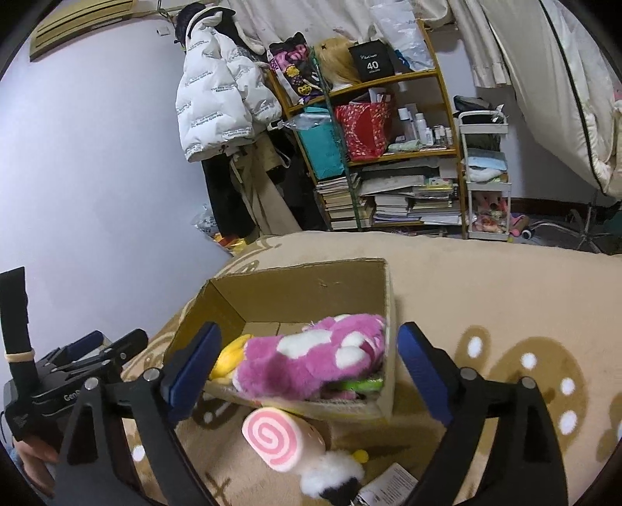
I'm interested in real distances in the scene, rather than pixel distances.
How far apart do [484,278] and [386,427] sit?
252 millimetres

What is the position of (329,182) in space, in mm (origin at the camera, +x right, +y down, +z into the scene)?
(90, -349, 1060)

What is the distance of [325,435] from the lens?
213 millimetres

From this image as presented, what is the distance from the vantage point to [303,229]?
1290mm

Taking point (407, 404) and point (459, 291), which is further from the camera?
point (459, 291)

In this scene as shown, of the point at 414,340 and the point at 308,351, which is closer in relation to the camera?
the point at 414,340

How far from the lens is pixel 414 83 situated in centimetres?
82.7

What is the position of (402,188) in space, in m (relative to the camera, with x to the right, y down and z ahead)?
(0.408, -0.309, 0.969)

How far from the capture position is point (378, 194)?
3.437 ft

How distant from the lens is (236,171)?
1.05m

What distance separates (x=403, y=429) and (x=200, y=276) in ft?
4.42

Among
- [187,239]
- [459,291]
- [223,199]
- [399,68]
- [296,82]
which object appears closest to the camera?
[459,291]

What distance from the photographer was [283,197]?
120.5 cm

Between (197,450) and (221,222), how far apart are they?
107.8 cm

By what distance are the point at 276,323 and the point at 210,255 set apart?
113.5 cm

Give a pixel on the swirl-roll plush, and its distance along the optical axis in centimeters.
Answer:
(278,438), 17.5 centimeters

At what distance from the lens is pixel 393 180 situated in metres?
0.99

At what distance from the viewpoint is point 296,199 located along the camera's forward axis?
1242 mm
